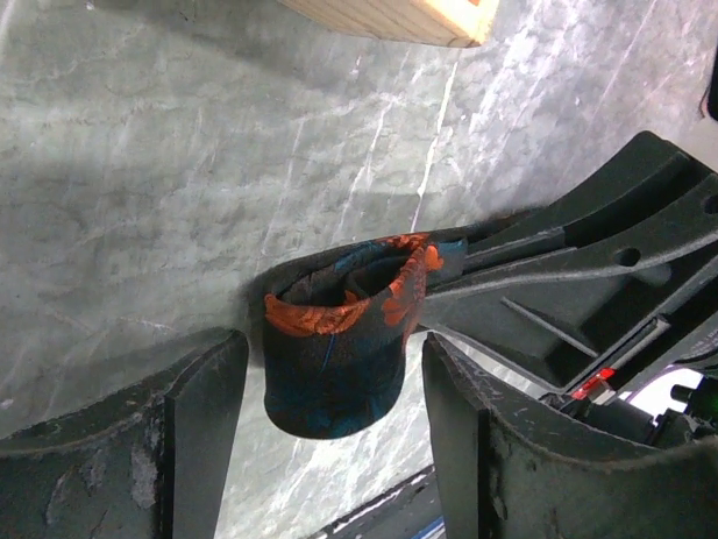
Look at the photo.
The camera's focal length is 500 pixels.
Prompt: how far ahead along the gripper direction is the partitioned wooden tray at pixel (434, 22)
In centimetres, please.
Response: 2.4 cm

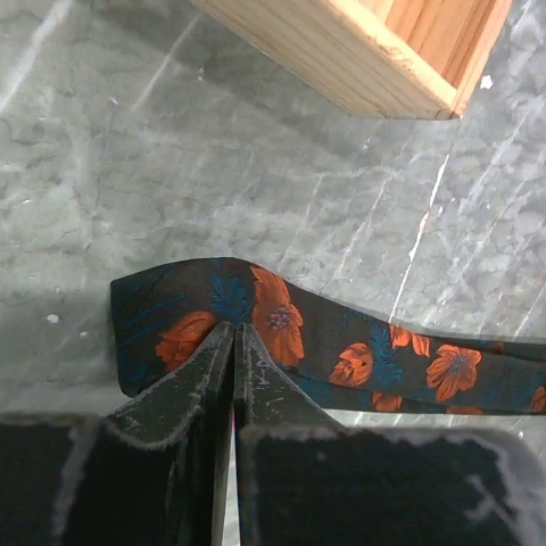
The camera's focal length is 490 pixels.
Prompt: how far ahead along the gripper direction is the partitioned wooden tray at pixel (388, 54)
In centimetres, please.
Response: 4.7 cm

